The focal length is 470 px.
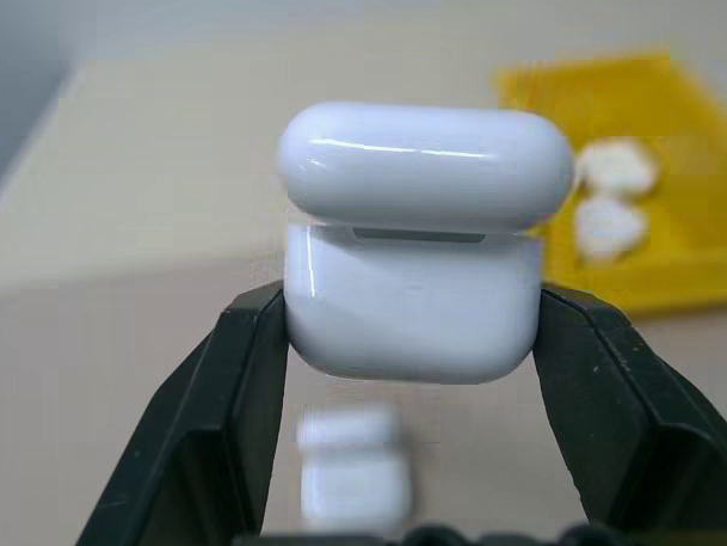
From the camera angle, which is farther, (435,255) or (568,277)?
(568,277)

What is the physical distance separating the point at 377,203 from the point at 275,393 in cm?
3.8

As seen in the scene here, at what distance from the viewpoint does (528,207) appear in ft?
0.25

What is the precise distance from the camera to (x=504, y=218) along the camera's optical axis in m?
0.08

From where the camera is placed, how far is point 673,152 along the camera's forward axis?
29.3 cm

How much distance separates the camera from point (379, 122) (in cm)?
7.5

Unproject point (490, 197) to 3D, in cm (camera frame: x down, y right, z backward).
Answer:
(-1.2, 2.0, -7.4)

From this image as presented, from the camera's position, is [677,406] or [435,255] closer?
[677,406]

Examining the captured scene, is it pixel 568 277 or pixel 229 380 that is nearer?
pixel 229 380

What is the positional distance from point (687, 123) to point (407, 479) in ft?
0.87

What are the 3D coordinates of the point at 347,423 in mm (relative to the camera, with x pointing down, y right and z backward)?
(66, -7, -205)

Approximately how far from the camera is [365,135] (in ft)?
0.24

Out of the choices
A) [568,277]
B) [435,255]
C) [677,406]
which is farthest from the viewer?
[568,277]

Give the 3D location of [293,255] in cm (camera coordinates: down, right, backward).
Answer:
(-0.3, -1.3, -8.9)

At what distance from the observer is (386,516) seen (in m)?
0.20

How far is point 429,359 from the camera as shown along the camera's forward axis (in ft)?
0.28

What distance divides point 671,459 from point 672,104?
0.31 meters

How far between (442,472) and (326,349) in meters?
0.15

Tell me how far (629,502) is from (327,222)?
6.2cm

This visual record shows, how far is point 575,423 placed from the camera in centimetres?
7.6

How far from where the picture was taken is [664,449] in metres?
0.06

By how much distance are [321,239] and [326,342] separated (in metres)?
0.02

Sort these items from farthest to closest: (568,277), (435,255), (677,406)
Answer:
1. (568,277)
2. (435,255)
3. (677,406)
